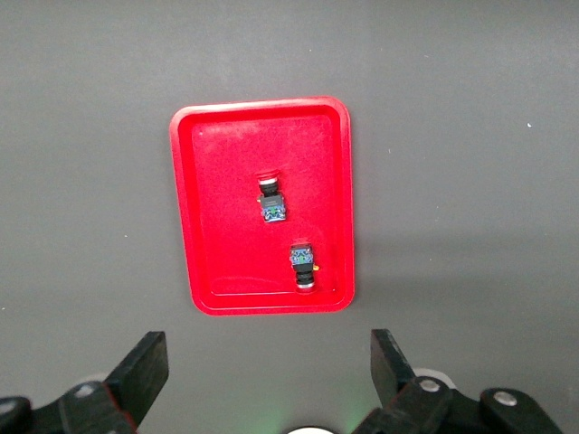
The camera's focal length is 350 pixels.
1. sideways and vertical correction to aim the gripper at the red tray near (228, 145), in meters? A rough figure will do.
The offset is 0.09 metres left and 0.15 metres up.
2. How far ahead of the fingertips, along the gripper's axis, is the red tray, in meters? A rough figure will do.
Roughly 0.39 metres.
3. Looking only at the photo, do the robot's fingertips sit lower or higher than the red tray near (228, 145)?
The robot's fingertips are lower in the photo.
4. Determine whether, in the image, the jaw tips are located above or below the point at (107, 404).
The jaw tips appear above the point at (107, 404) in the image.
